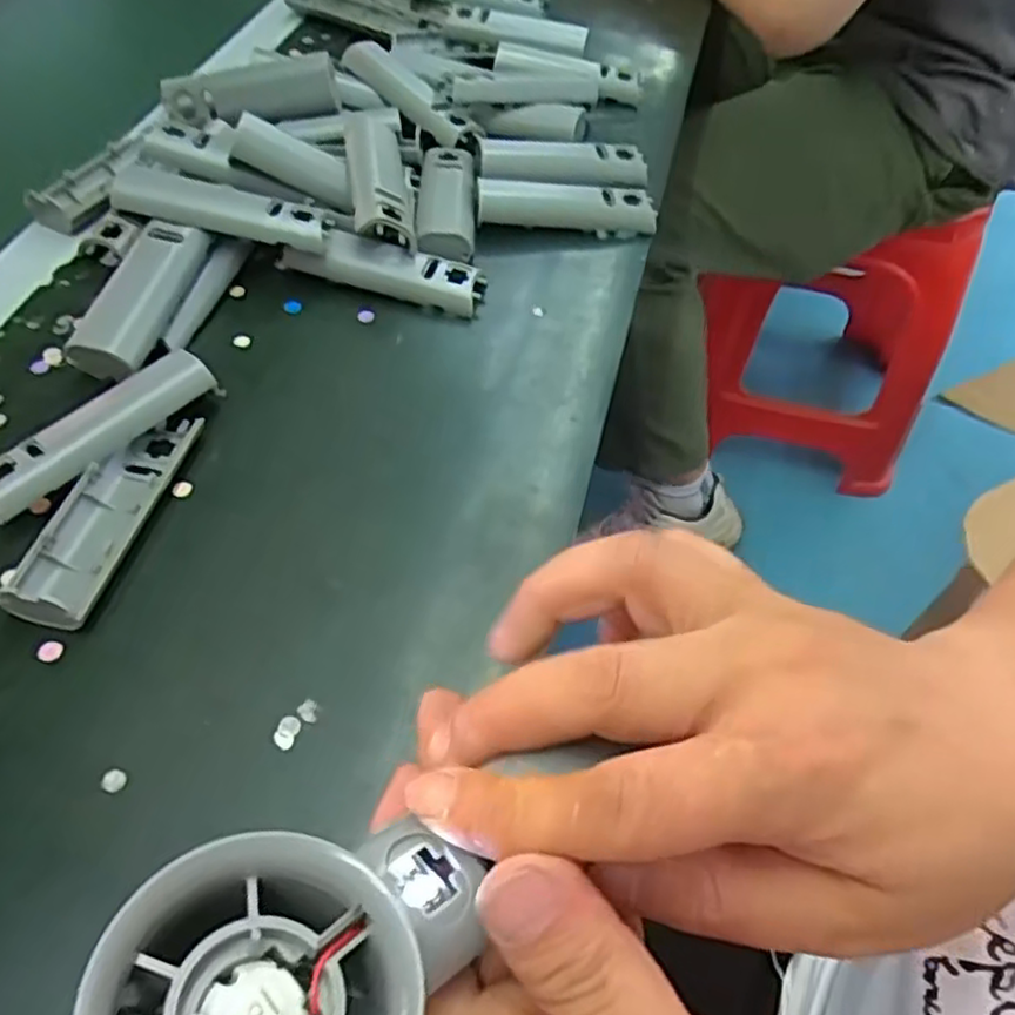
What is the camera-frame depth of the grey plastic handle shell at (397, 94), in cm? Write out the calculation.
Opposite edges: (349, 45), (461, 137)
Real size parallel to the image plane ≈ 9.2 cm
Size in the image = sqrt((461 - 349)^2 + (137 - 45)^2) = 145 px
Focal length ≈ 810 px
Distance = focal length * real size / size in the image = 810 * 9.2 / 145 = 51.4 cm
